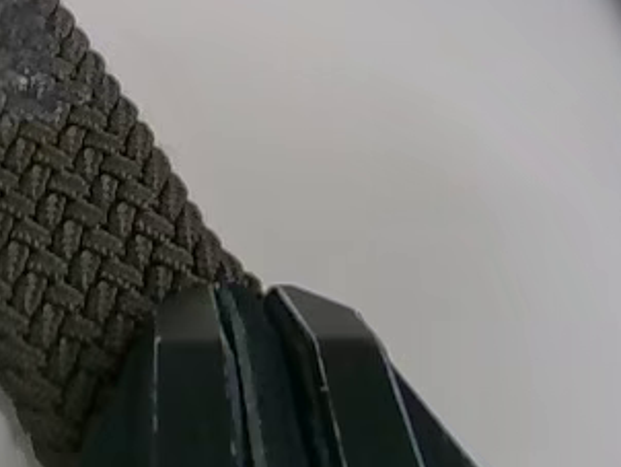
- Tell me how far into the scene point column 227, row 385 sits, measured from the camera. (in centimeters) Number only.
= 6.6
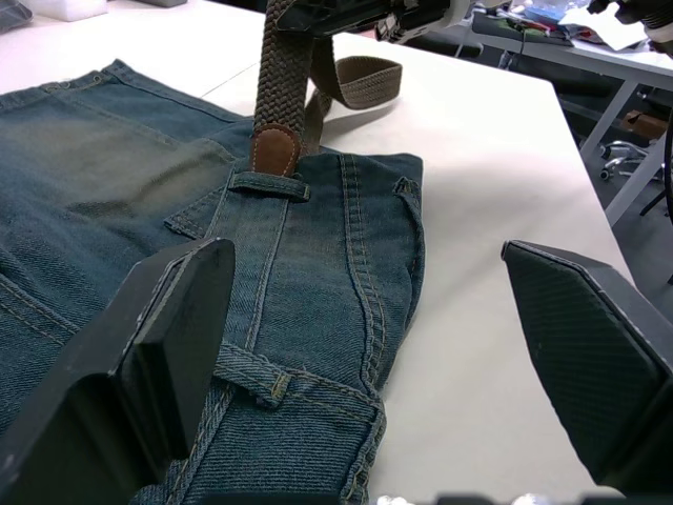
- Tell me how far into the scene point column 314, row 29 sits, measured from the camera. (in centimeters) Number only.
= 26.3
